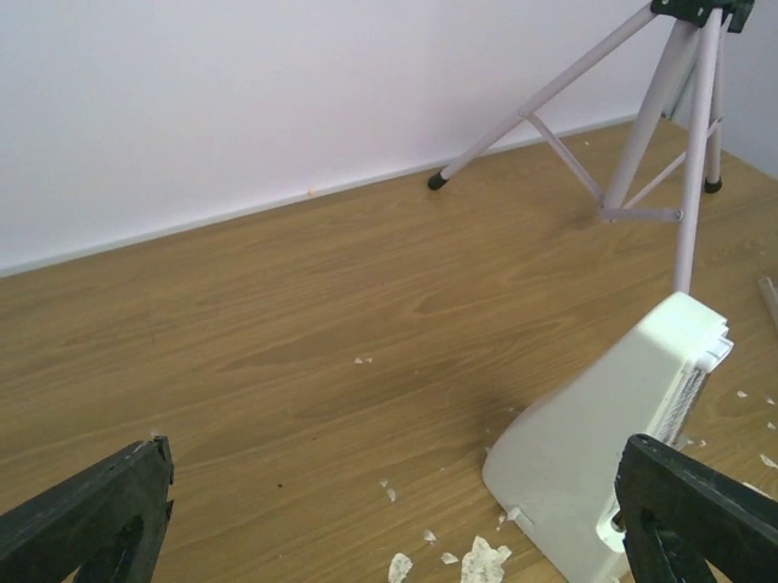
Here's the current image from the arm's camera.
| Camera frame vertical offset sign from the gripper's centerline for the small white pyramid metronome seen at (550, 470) | Down |
| the small white pyramid metronome lateral position vs fingertips | Right by 9.8 centimetres |
